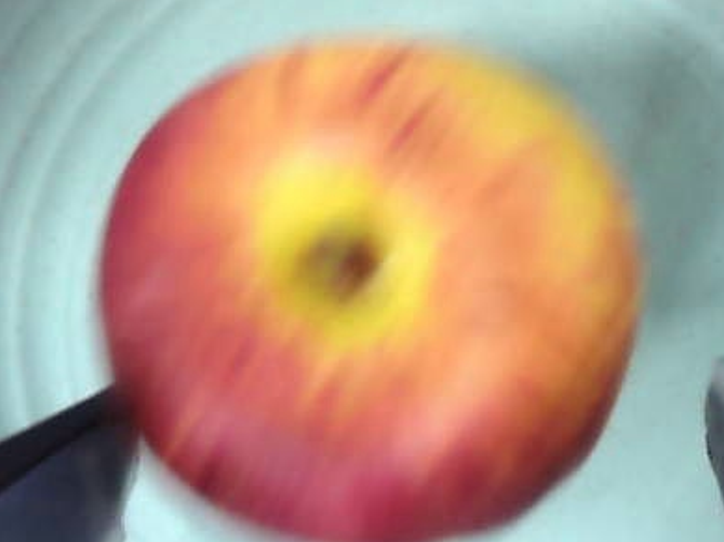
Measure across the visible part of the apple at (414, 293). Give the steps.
Physical size: about 6.2 cm
Opposite edges: (101, 293), (639, 293)
Size in pixels = 639 - 101 = 538 px
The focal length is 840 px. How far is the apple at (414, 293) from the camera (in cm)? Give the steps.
Depth = focal length * physical size / size in pixels = 840 * 6.2 / 538 = 9.7 cm
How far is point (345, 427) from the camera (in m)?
0.089
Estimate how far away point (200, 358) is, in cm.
9.1
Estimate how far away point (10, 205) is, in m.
0.147
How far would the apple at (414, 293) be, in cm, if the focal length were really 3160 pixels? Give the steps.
Depth = focal length * physical size / size in pixels = 3160 * 6.2 / 538 = 36.4 cm
